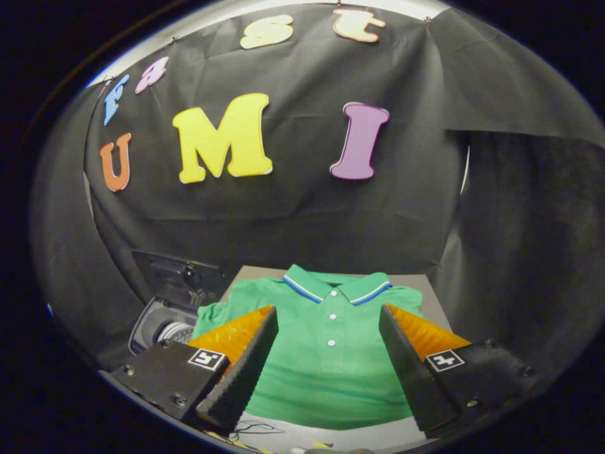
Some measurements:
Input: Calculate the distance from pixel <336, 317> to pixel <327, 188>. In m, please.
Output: 0.474
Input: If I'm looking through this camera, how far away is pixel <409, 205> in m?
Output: 0.573
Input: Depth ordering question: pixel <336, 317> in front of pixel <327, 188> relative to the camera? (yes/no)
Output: Yes
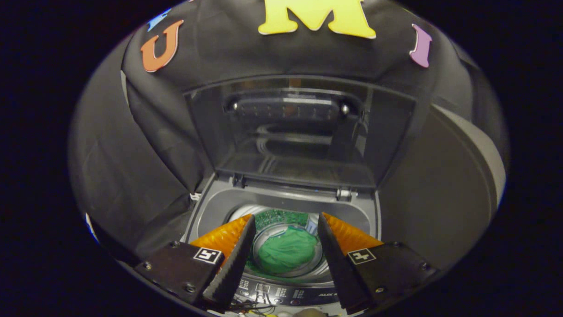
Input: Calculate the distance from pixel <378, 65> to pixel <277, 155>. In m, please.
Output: 0.480
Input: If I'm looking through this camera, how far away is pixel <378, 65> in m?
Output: 0.311
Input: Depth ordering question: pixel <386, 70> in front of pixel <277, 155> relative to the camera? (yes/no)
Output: No
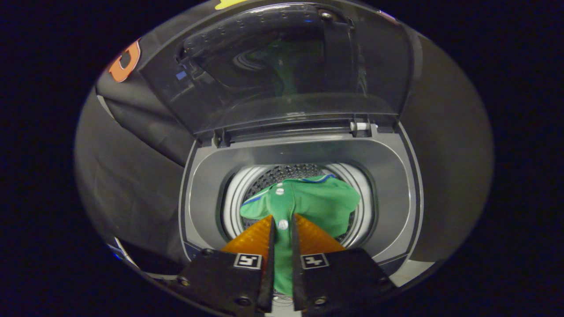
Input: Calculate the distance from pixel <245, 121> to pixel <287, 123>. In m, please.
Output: 0.064
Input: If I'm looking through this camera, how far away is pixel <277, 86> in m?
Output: 0.154
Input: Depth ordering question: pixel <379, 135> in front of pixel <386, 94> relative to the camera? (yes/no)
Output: No
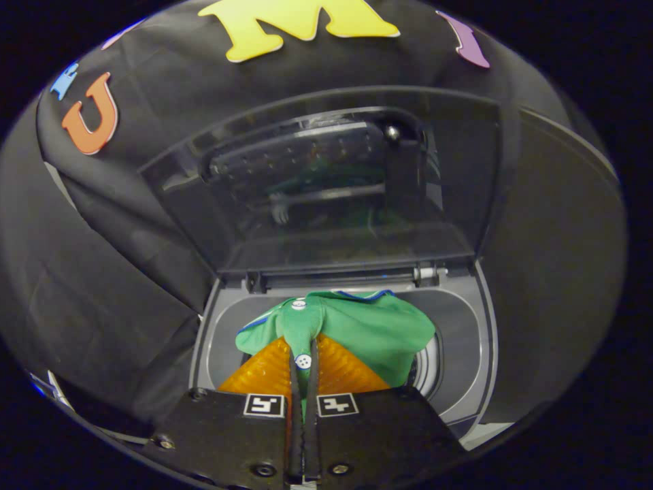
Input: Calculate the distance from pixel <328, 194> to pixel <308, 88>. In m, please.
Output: 0.335
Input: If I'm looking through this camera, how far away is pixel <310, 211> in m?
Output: 0.212
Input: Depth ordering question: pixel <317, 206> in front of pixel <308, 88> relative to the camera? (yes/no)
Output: Yes
